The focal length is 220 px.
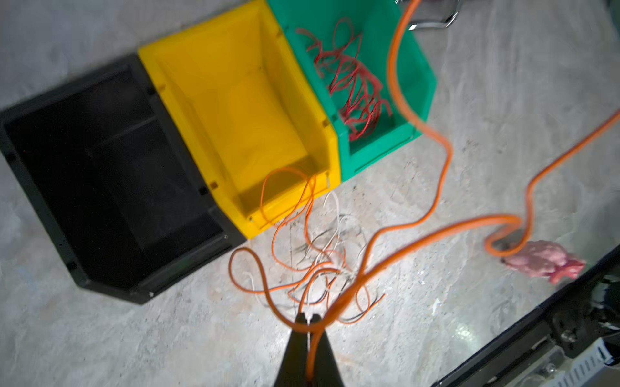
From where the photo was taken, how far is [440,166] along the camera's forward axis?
0.305m

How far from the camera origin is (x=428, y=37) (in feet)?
1.015

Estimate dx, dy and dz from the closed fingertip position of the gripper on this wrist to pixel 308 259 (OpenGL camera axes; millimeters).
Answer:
(4, -21, -180)

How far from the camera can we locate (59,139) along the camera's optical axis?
8.13 inches

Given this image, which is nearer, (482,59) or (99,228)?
(99,228)

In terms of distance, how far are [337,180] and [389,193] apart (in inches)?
3.62

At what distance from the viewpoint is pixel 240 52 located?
0.230 metres

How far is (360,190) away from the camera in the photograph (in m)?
0.287

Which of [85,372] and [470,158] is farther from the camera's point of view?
[470,158]

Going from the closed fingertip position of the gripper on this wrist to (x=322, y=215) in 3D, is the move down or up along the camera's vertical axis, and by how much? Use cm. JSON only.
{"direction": "up", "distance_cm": 3.1}

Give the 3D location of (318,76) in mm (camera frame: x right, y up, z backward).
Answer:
(12, 105, -201)

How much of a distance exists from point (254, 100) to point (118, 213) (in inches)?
7.68

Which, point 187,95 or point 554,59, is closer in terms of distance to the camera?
point 187,95

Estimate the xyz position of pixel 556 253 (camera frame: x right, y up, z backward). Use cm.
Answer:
(30.2, -6.1, -26.1)

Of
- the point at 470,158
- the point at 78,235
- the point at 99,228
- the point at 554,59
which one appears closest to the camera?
the point at 78,235

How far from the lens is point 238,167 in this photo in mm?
262

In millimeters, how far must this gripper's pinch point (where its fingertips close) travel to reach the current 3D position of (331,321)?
28

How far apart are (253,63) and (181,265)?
0.225 m

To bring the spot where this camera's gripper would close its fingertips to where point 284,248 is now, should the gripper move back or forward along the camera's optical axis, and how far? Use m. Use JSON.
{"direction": "forward", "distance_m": 0.176}

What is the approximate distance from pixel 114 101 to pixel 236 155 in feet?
0.390

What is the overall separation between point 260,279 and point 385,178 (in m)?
0.203

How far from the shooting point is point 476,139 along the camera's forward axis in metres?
0.315

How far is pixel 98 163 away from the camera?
9.55 inches

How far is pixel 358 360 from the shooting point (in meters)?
0.278

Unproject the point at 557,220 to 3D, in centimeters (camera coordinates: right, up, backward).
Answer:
(38.2, -3.0, -32.9)

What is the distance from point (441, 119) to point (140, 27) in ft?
1.310

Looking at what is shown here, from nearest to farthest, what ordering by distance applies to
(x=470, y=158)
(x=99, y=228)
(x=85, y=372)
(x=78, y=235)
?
(x=78, y=235) → (x=99, y=228) → (x=85, y=372) → (x=470, y=158)
